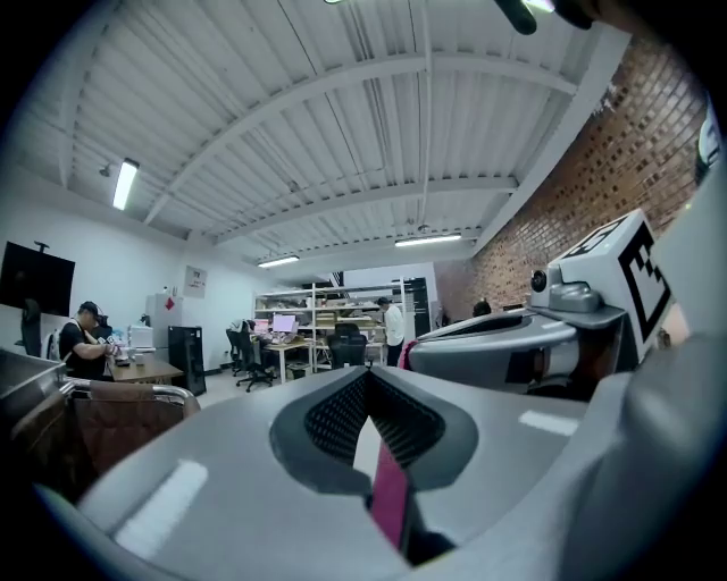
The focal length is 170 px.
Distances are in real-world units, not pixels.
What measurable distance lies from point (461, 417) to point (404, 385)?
0.037 m

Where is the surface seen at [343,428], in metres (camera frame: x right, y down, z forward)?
(-0.014, 0.086, 0.077)

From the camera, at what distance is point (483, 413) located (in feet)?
0.159

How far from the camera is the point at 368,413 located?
0.323 feet

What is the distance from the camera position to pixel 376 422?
0.093m

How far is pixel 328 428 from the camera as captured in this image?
0.068m

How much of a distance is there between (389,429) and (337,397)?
0.133 ft

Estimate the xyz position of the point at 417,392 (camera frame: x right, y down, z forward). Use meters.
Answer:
(0.024, 0.058, 0.074)

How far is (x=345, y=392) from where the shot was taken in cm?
8.3

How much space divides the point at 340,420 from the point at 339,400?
0.045 feet

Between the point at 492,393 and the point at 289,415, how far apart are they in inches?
3.48

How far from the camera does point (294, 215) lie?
9.156ft

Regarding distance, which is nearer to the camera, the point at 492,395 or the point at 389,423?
the point at 492,395

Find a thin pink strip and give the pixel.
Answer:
(389, 499)

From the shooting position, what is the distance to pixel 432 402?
6.3cm

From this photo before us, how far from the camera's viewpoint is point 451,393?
0.067 meters
